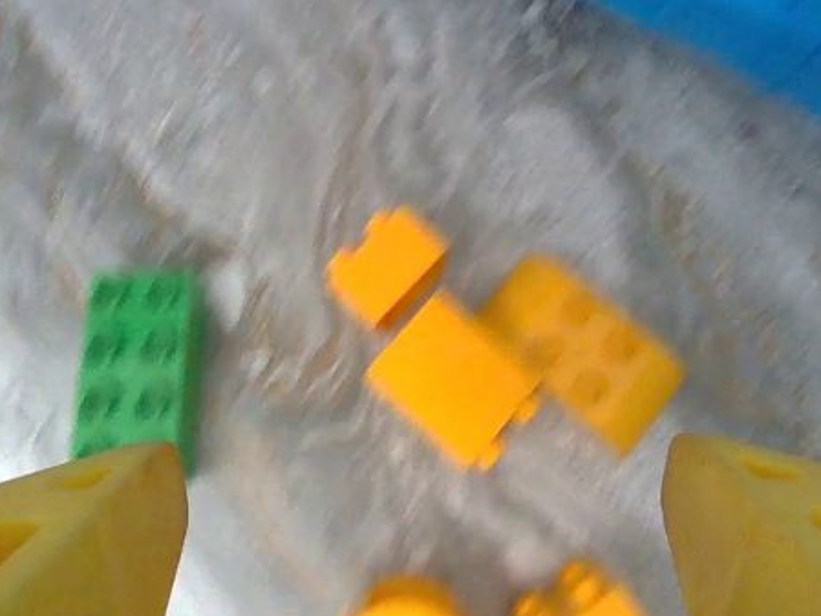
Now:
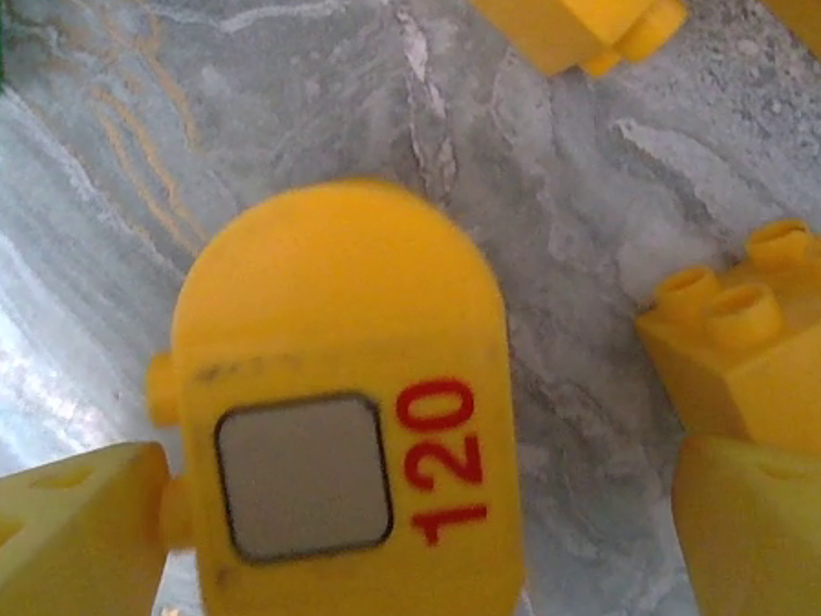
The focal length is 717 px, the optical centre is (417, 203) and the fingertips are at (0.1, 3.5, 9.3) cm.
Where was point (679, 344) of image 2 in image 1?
out of view
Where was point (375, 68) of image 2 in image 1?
[376, 459]
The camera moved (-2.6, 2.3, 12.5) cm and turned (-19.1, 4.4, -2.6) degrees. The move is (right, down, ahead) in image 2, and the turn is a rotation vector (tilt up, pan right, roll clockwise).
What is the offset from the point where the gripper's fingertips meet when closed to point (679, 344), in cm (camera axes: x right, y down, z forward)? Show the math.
Match in image 1: out of view, so can't triangulate
Estimated depth ≈ 10.2 cm
Right of the camera = (x − centre x) × depth / focal length = (679 − 417) × 10.2 / 717 = 3.7 cm
Down from the camera = (y − centre y) × depth / focal length = (344 − 203) × 10.2 / 717 = 2.0 cm
Offset = (right, down, depth) − fingertips = (3.7, 2.0, 10.2) − (0.1, 3.5, 9.3) = (3.6, -1.5, 0.9) cm
Is that point where the fingertips would close? maybe
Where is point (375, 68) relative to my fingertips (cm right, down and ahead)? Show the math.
Match in image 1: (376, 459)
Lens distortion: small
Corrected for the turn = (376, 459) rotated by (19.1, -4.4, 2.6) degrees = (318, 208)
Disparity in y = 208 − 68 = 140 px
Pixels from centre = 208 − 203 = 5 px
Depth = (focal length × move down − pixels from centre × move ahead) / disparity = (717 × 2.3 − 5 × 12.5) / 140 = (1649.1 − 62.5) / 140 = 1586.6 / 140 = 11.3 cm
Right of the camera = (x − centre x) × depth / focal length = (375 − 417) × 11.3 / 717 = -0.7 cm
Down from the camera = (y − centre y) × depth / focal length = (68 − 203) × 11.3 / 717 = -2.1 cm
Offset = (right, down, depth) − fingertips = (-0.7, -2.1, 11.3) − (0.1, 3.5, 9.3) = (-0.8, -5.6, 2.0) cm
Is that point where the fingertips would close? no
